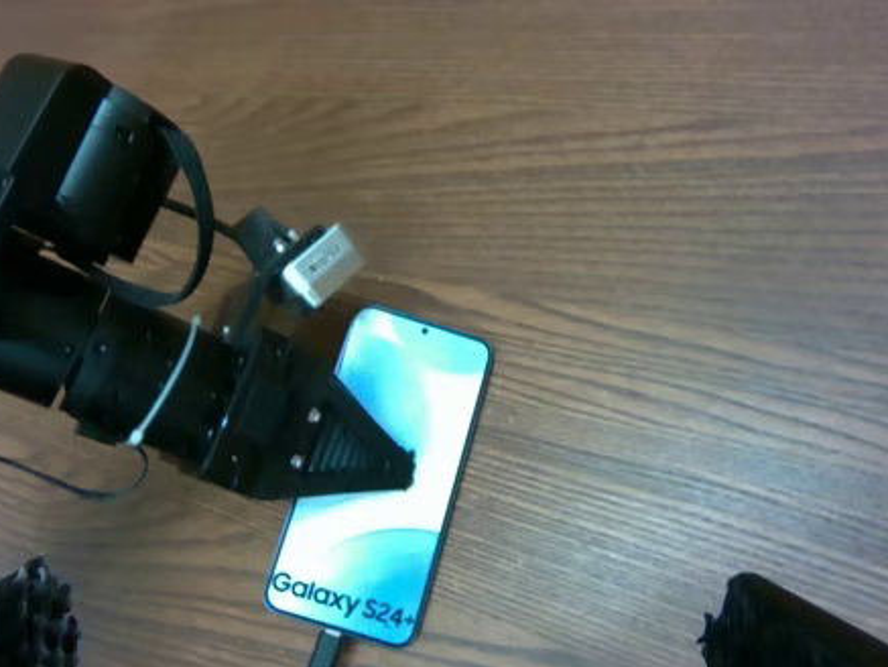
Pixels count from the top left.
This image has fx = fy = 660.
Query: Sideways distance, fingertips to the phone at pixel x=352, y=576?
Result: Looks like 26 mm to the left.
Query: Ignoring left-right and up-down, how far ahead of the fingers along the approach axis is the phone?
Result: About 183 mm along the axis.
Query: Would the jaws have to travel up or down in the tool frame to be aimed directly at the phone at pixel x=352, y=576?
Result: Go down.
